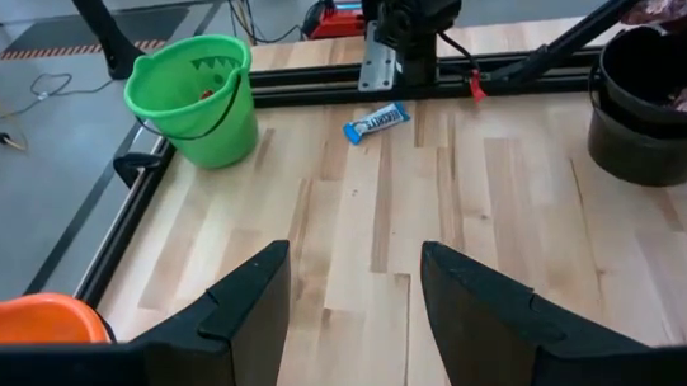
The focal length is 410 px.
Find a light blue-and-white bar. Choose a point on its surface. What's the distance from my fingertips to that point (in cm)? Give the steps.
Where the fingertips would meet: at (358, 258), depth ≈ 11.0 cm
Light blue-and-white bar: at (376, 119), depth ≈ 56.9 cm
Ahead = object depth - fingertip depth = 56.9 - 11.0 = 45.9 cm
Right of the fingertips ≈ 6.8 cm
Down from the fingertips ≈ -11.1 cm
Distance = √(ahead² + right² + down²) = √(45.9² + 6.8² + (-11.1)²) = 47.7 cm
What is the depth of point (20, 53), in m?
2.972
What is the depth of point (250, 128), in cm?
57.1
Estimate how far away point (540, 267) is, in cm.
40.7
